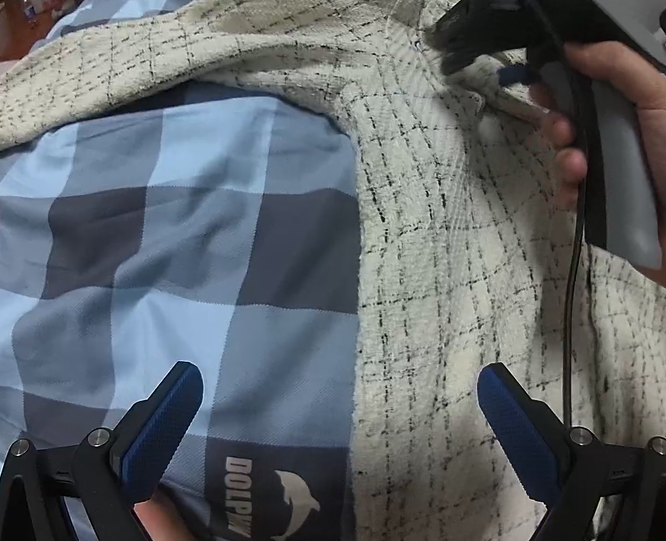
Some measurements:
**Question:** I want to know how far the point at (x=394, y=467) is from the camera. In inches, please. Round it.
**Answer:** 6

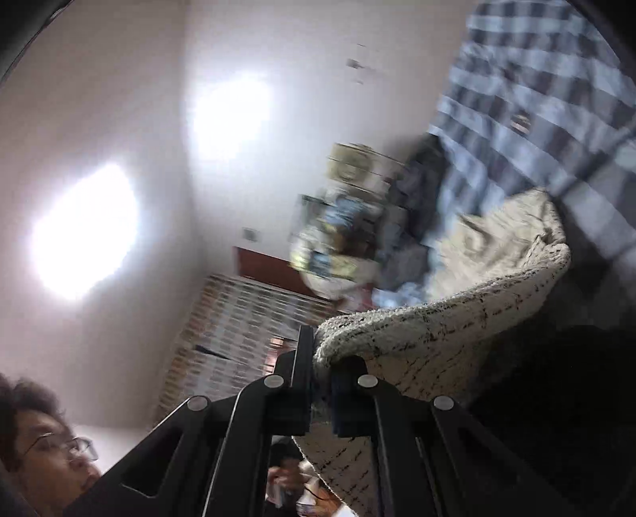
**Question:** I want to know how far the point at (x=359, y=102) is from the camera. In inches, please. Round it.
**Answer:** 75

